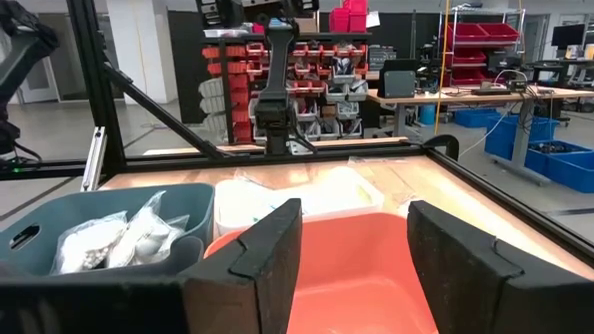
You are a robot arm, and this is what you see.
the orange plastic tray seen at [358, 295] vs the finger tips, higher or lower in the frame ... Lower.
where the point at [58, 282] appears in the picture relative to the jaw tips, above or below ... Below.
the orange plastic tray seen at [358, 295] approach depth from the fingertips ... 189 millimeters.
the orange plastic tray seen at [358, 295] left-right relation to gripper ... Right.
